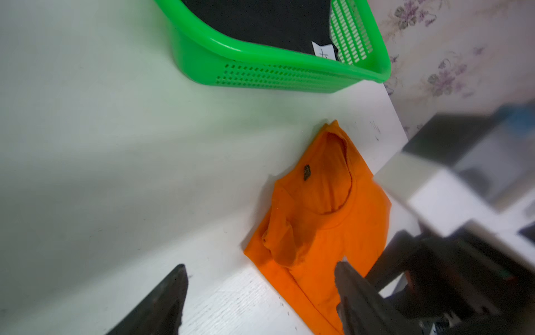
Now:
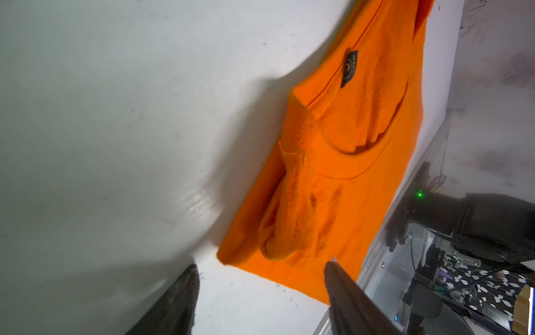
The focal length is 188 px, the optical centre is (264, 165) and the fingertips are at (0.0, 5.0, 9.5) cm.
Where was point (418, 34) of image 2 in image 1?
[348, 154]
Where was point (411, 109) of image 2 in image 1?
[367, 193]
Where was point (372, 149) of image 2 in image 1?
[336, 213]
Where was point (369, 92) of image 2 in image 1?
[325, 183]
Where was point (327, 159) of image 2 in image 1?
[302, 212]
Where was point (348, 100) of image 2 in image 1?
[311, 187]
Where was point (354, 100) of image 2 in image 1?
[316, 187]
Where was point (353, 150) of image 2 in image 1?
[322, 213]
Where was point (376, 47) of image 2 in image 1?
[322, 162]
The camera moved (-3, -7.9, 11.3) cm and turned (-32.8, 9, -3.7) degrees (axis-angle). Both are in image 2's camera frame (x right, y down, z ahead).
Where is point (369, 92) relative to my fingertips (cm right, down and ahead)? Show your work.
Match in image 1: (325, 183)
Lens distortion: small
Without the rotation = (325, 183) rotated by (32.8, -9, 3.7) degrees = (300, 73)
Shift in x = 300 − 369 = -69 px
Pixels from centre = 300 − 264 = 36 px
Depth = (focal length × move right − pixels from centre × move ahead) ÷ shift = (188 × (-3) − 36 × 11.3) ÷ (-69) = (-564 − 406.8) ÷ (-69) = -970.8 ÷ (-69) = 14.1 cm
Right of the camera ≈ 7.9 cm
Down from the camera ≈ -5.1 cm
Offset = (right, down, depth) − fingertips = (7.9, -5.1, 14.1) − (0.0, 5.0, 9.5) = (7.9, -10.1, 4.6) cm
Between the fingers? no
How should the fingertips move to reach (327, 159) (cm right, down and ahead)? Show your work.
Match in image 1: (302, 212)
Lens distortion: small, but non-square pixels can throw off triangulation
Depth ≈ 12.6 cm
Right of the camera = (x − centre x) × depth ÷ focal length = (327 − 264) × 12.6 ÷ 188 = 4.2 cm
Down from the camera = (y − centre y) × depth ÷ focal length = (159 − 165) × 12.6 ÷ 188 = -0.4 cm
Offset = (right, down, depth) − fingertips = (4.2, -0.4, 12.6) − (0.0, 5.0, 9.5) = (4.2, -5.4, 3.1) cm
Between the fingers? no
